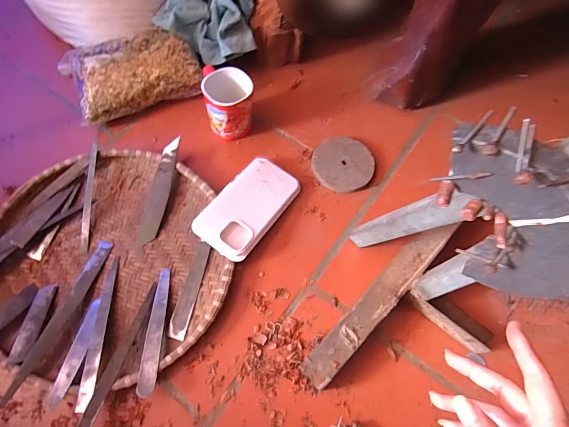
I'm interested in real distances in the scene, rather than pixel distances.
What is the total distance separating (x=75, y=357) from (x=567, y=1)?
116.0 centimetres

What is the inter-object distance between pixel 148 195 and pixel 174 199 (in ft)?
0.143

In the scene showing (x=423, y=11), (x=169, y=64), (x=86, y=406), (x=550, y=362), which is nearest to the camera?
(x=86, y=406)

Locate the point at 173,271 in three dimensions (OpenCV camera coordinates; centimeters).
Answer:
(-15.9, 8.3, 49.9)

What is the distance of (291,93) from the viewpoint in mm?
667

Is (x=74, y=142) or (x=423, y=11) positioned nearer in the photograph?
(x=423, y=11)

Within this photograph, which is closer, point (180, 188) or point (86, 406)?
point (86, 406)

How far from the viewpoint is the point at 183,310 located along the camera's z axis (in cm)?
47.5

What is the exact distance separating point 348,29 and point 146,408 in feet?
2.288

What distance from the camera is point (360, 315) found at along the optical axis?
0.441 metres

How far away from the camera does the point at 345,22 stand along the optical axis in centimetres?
66.9

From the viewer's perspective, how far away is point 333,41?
0.695 meters

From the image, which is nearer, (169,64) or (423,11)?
(423,11)

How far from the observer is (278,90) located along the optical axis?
665 mm

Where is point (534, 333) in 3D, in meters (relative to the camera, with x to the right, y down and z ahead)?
(0.323, 0.156, 0.481)

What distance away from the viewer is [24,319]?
0.446m

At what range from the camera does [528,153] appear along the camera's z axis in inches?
8.16

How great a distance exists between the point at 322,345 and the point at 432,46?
460mm

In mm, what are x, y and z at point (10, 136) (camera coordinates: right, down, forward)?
(-474, -132, 594)

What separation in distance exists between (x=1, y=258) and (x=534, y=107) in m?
0.894

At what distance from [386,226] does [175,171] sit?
0.326 meters

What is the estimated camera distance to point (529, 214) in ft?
0.764

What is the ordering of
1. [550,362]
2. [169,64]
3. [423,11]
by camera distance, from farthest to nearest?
[169,64]
[423,11]
[550,362]
